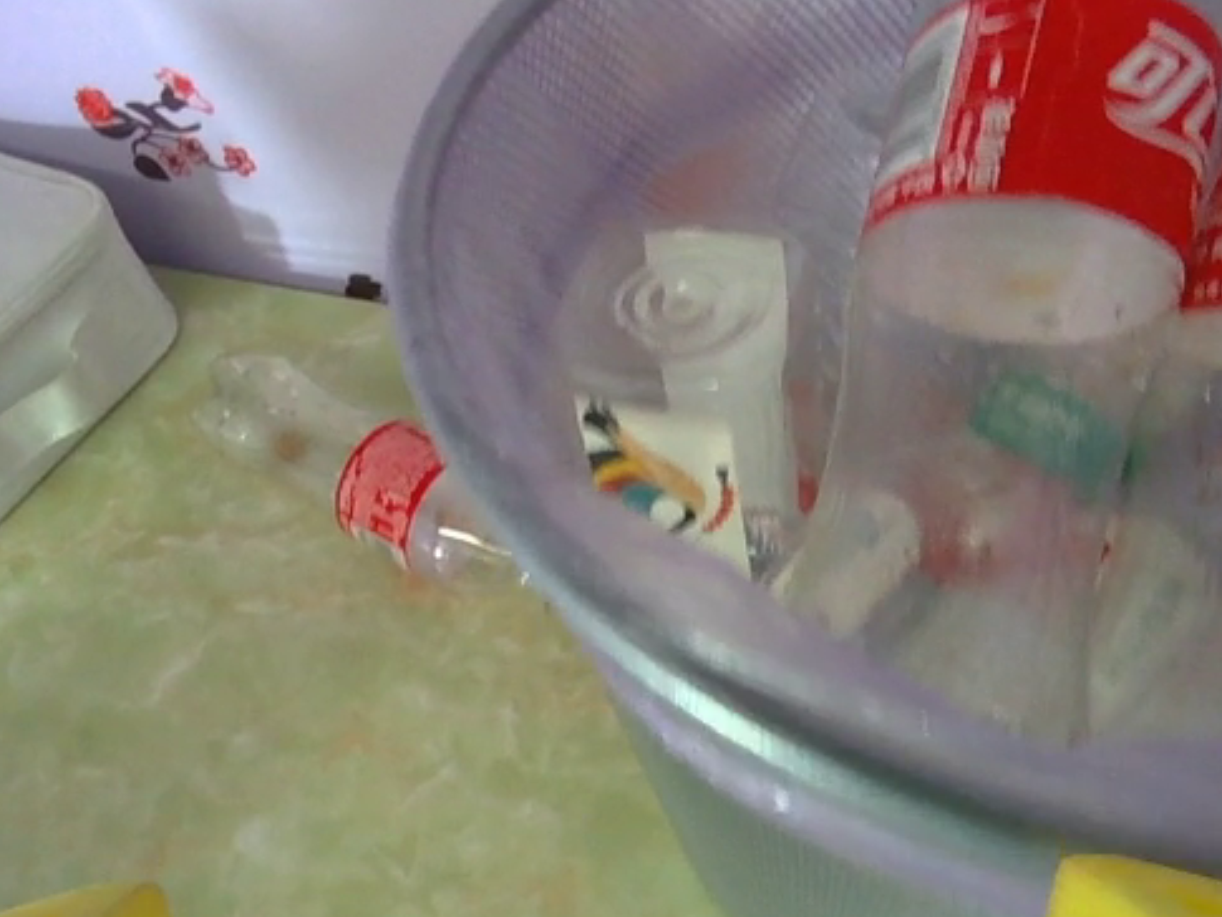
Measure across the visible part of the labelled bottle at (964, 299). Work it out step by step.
Actual size ~ 5.7 cm
Edge pixels: (856, 275), (1156, 342)
Size in the image = sqrt((1156 - 856)**2 + (342 - 275)**2) = 307 px
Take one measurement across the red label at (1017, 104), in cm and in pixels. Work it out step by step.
Actual size ~ 5.8 cm
Edge pixels: (898, 94), (1212, 121)
Size in the image = sqrt((1212 - 898)**2 + (121 - 94)**2) = 315 px
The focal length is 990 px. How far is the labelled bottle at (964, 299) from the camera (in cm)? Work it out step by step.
Distance from the camera = focal length * actual size / size in the image = 990 * 5.7 / 307 = 18.4 cm
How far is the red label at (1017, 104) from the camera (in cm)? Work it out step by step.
Distance from the camera = focal length * actual size / size in the image = 990 * 5.8 / 315 = 18.2 cm
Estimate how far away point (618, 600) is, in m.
0.123
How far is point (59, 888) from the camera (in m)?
0.412
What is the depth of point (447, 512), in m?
0.426
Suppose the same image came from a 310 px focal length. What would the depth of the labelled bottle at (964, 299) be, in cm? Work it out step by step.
Distance from the camera = focal length * actual size / size in the image = 310 * 5.7 / 307 = 5.8 cm
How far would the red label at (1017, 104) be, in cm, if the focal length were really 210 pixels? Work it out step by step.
Distance from the camera = focal length * actual size / size in the image = 210 * 5.8 / 315 = 3.9 cm
